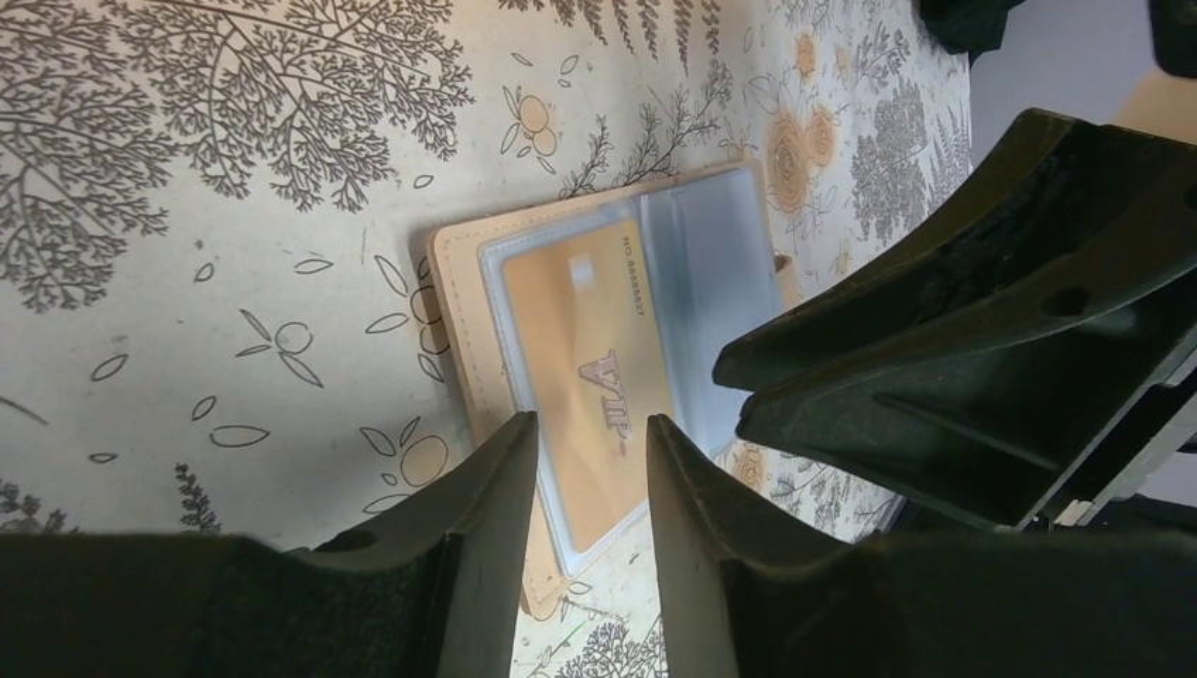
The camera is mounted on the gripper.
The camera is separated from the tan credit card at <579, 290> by 16.8 cm.
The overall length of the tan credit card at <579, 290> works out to 8.5 cm.
